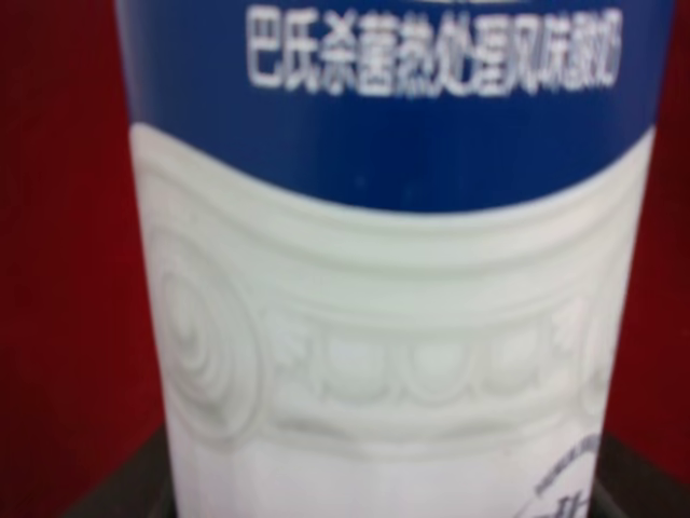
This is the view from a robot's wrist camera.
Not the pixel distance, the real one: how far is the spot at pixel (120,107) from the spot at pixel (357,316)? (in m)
Around 0.390 meters.
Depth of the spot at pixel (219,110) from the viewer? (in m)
The spot at pixel (219,110) sits about 0.058 meters away.
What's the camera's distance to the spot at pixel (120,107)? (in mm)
Depth: 411 millimeters.
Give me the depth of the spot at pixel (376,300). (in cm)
6.1 centimeters or so.
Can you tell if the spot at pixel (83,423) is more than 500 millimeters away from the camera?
no
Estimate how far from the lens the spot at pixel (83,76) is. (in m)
0.417 meters.
